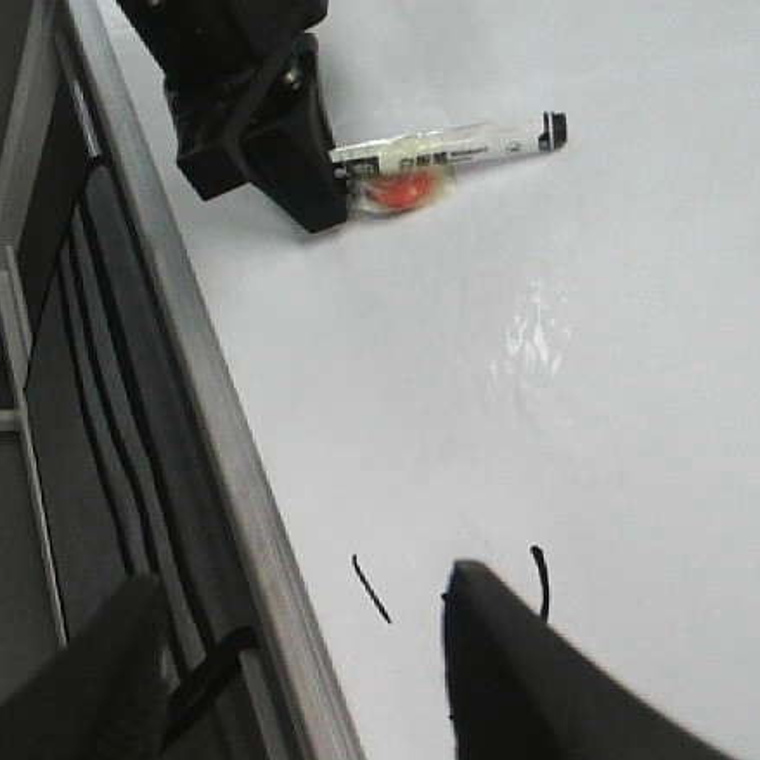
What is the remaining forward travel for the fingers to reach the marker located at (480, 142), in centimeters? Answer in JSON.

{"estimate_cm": 29.5}

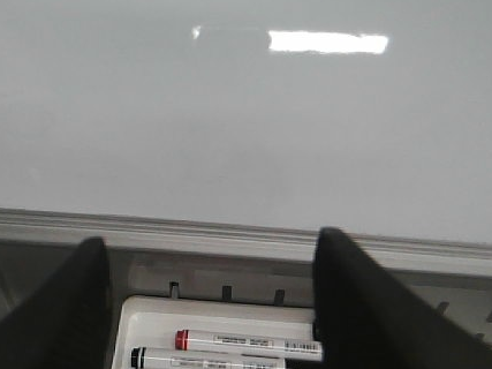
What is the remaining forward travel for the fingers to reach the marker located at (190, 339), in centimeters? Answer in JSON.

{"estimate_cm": 23.7}

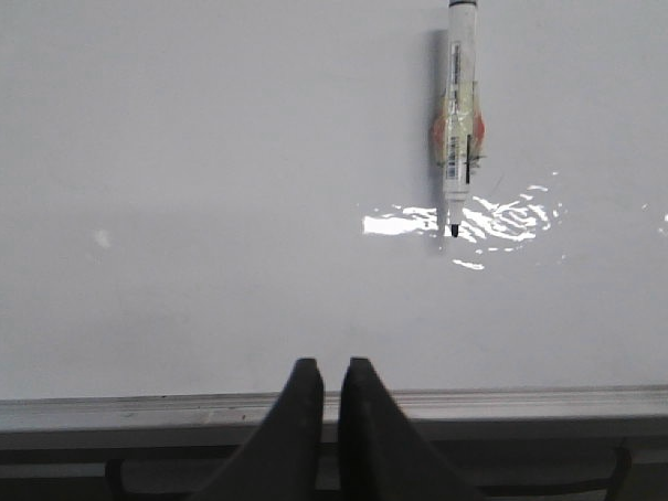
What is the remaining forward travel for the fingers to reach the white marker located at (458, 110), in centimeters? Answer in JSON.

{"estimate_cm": 20.9}

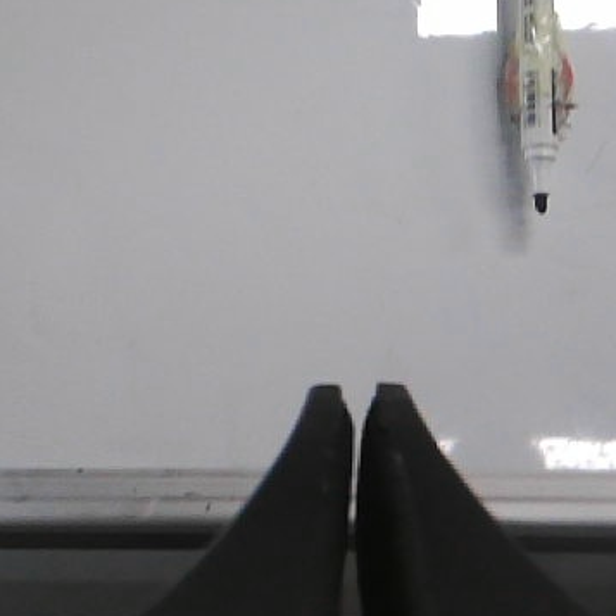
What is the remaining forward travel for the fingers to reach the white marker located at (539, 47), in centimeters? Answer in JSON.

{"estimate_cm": 24.8}

